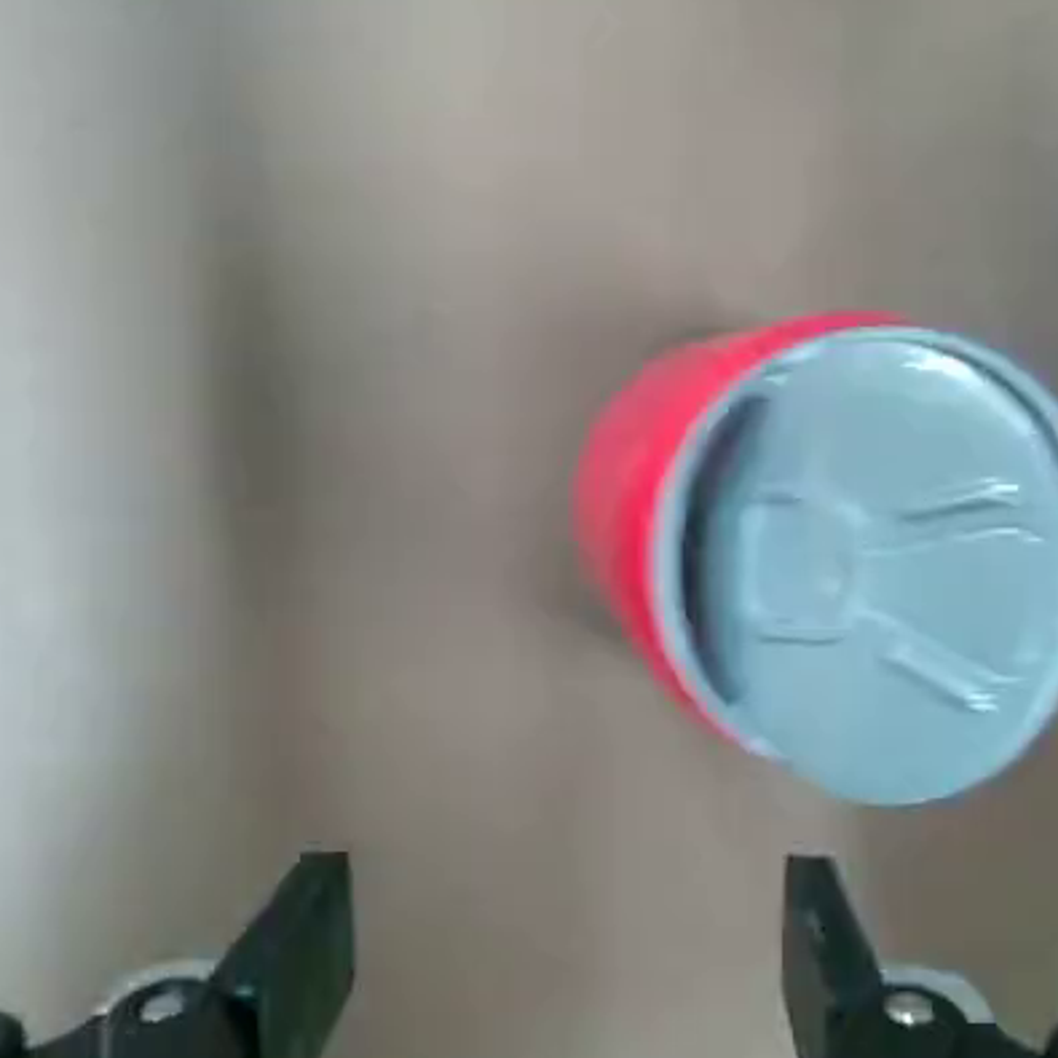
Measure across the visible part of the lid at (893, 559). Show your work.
Real size: about 17.2 cm
Opposite edges: (893, 328), (893, 802)
Apparent size = 802 - 328 = 474 px
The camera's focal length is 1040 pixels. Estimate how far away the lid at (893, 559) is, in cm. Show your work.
Distance from the camera = focal length * real size / apparent size = 1040 * 17.2 / 474 = 37.7 cm
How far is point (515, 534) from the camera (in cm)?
56.2
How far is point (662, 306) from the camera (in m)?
0.556
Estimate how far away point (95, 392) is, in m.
0.523
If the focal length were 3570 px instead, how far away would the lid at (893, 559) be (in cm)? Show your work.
Distance from the camera = focal length * real size / apparent size = 3570 * 17.2 / 474 = 129.5 cm
